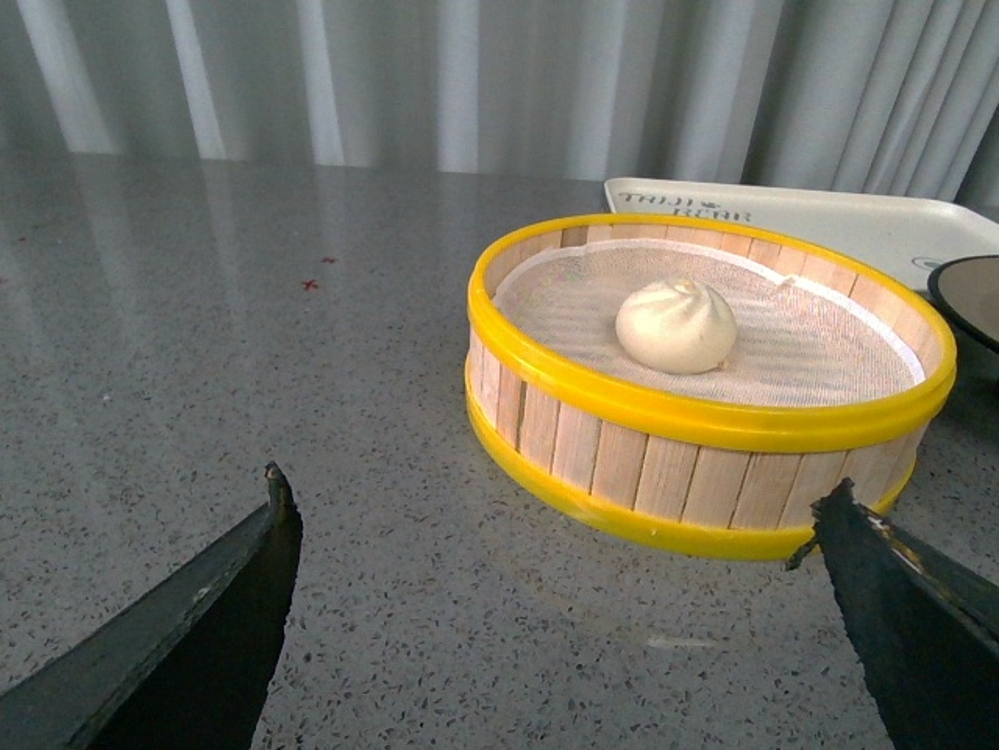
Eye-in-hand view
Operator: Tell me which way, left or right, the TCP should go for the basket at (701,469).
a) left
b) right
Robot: b
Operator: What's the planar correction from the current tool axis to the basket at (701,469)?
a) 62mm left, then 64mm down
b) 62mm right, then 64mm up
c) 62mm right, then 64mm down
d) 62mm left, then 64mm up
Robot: c
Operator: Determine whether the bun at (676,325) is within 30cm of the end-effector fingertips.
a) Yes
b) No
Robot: a
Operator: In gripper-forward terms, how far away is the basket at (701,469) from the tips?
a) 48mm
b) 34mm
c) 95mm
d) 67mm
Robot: c
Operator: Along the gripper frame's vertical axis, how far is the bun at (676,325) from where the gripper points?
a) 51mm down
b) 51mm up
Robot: a
